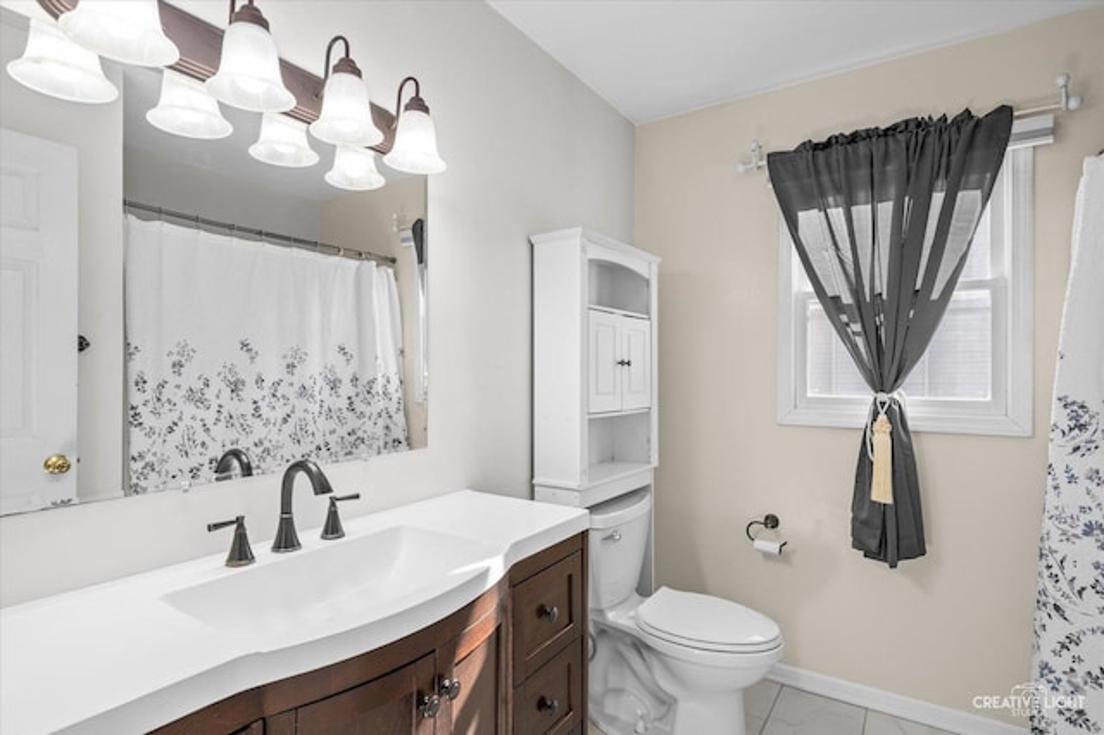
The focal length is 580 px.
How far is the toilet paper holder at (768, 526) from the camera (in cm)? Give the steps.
Endpoints: (745, 526), (786, 544)
Physical span ~ 19.6 cm
Span in the image = sqrt((786 - 745)**2 + (544 - 526)**2) = 45 px
Distance = focal length * physical span / span in the image = 580 * 19.6 / 45 = 252.6 cm
